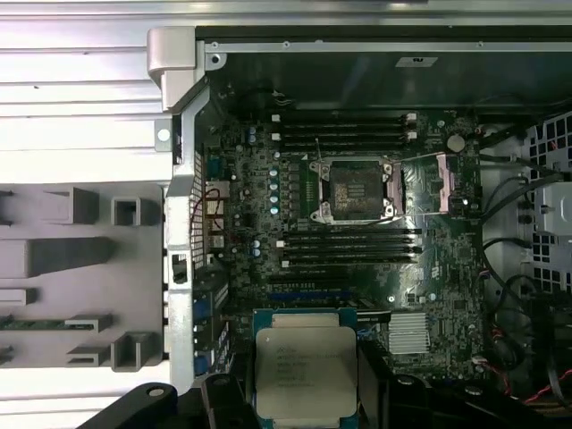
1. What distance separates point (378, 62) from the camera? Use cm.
The depth is 28.2 centimeters.
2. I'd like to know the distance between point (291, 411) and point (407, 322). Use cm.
Straight line: 27.8 centimeters.
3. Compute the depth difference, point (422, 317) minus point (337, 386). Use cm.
Looks like 24.5 centimeters.
